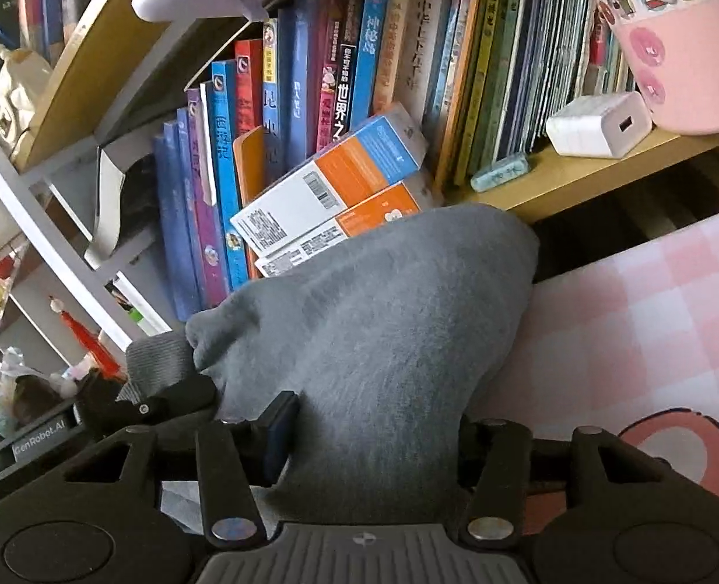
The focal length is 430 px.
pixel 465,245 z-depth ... 157 millimetres
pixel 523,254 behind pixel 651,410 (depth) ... 44 millimetres
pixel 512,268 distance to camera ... 160 millimetres
